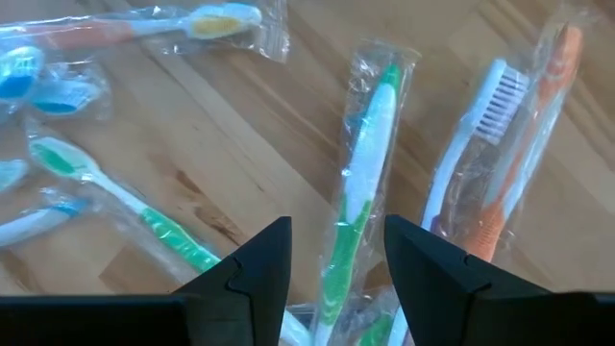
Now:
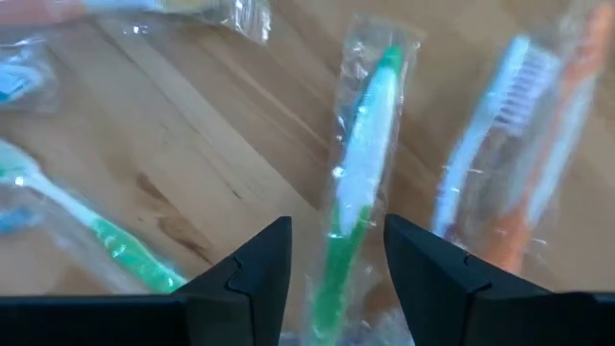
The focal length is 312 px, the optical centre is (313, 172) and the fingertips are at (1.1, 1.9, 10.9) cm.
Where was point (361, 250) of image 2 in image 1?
[364, 237]
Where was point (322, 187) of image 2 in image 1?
[332, 183]
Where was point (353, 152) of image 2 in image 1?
[358, 156]
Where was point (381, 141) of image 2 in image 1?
[382, 148]
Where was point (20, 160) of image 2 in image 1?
[84, 159]
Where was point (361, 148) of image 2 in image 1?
[365, 153]
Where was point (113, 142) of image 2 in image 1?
[157, 144]
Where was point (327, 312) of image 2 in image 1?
[335, 286]
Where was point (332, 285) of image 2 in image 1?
[340, 264]
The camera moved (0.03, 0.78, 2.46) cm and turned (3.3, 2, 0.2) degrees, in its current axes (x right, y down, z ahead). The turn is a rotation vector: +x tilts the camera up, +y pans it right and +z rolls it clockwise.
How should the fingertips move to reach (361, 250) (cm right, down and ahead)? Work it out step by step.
Match in image 1: (364, 237)
Lens distortion: small
Without the rotation = (364, 237) rotated by (-3.3, -2, -0.2) degrees = (354, 255)
Parallax in x = 354 − 361 = -7 px, too small to triangulate
Depth ≈ 12.4 cm
Right of the camera = (x − centre x) × depth / focal length = (361 − 313) × 12.4 / 312 = 1.9 cm
Down from the camera = (y − centre y) × depth / focal length = (250 − 172) × 12.4 / 312 = 3.1 cm
From the fingertips = (right, down, depth) − fingertips = (1.9, 3.1, 12.4) − (1.1, 1.9, 10.9) = (0.8, 1.2, 1.5) cm
Between the fingers? maybe
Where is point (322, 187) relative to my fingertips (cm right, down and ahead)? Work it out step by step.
Match in image 1: (332, 183)
Lens distortion: small
Without the rotation = (332, 183) rotated by (-3.3, -2, -0.2) degrees = (321, 201)
Parallax in y = 201 − 187 = 14 px
Pixels from centre = 201 − 172 = 29 px
Depth = (focal length × move down − pixels from centre × move ahead) / parallax = (312 × 0.78 − 29 × 2.46) / 14 = (243.36 − 71.34) / 14 = 172.02 / 14 = 12.3 cm
Right of the camera = (x − centre x) × depth / focal length = (322 − 313) × 12.3 / 312 = 0.4 cm
Down from the camera = (y − centre y) × depth / focal length = (187 − 172) × 12.3 / 312 = 0.6 cm
From the fingertips = (right, down, depth) − fingertips = (0.4, 0.6, 12.3) − (1.1, 1.9, 10.9) = (-0.7, -1.3, 1.4) cm
Between the fingers? no
